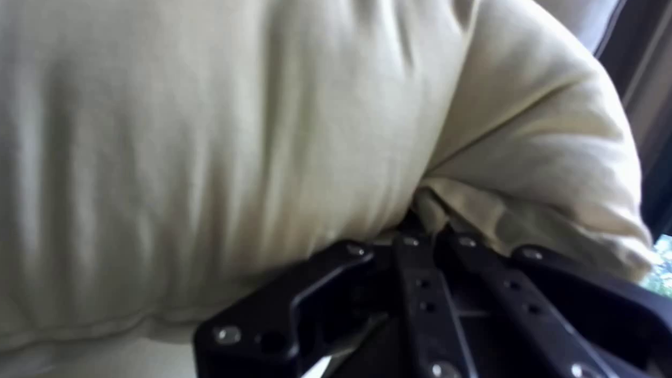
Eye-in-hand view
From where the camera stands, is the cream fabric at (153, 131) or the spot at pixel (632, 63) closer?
cream fabric at (153, 131)
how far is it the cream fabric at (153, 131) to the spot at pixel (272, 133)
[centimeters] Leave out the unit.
2.8
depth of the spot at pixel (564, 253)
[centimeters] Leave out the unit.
12.3
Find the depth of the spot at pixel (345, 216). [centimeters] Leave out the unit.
11.9
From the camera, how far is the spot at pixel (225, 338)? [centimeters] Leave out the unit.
8.4
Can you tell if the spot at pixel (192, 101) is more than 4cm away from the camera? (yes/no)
yes
